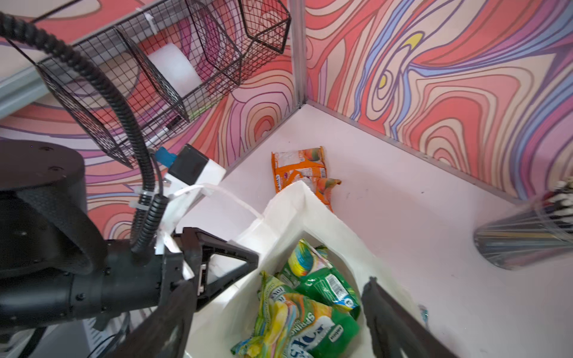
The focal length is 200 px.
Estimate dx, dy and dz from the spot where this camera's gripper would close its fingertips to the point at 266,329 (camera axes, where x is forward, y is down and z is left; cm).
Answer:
(20.0, 15.7, 1.1)

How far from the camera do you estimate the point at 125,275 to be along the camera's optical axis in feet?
0.54

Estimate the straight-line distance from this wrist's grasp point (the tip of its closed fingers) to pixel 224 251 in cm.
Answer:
13.1

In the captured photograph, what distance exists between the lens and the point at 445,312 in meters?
0.36

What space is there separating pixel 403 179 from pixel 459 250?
177mm

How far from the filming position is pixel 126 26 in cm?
32.2

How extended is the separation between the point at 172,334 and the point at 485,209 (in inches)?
24.68

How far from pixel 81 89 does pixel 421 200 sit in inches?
27.96

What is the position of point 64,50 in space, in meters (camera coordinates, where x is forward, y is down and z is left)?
(0.106, -0.064, 0.111)

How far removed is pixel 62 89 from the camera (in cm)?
30.7

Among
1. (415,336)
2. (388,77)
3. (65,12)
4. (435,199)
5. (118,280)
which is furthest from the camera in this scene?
(388,77)

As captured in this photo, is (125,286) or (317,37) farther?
(317,37)

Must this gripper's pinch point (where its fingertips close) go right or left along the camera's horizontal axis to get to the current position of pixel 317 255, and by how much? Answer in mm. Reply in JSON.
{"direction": "right", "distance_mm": 75}

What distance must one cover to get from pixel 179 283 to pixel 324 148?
0.53m

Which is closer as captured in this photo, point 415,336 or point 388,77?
point 415,336

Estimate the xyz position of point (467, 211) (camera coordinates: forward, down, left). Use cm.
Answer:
(45.0, 6.9, -43.3)

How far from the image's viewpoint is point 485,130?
0.43m

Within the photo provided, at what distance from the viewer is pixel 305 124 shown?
0.67m

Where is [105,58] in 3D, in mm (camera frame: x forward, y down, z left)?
(326, -182, 274)

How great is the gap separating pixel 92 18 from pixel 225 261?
1.302 ft

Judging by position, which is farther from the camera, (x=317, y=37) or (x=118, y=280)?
(x=317, y=37)

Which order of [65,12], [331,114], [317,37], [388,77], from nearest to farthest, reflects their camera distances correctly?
1. [65,12]
2. [388,77]
3. [317,37]
4. [331,114]

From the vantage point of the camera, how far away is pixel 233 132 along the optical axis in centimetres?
63.1

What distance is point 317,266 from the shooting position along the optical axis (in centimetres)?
33.2

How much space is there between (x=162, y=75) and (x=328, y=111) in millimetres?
543

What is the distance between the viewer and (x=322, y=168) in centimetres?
54.1

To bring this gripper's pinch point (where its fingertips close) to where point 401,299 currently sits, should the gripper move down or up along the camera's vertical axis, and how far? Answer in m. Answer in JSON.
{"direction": "down", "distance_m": 0.060}
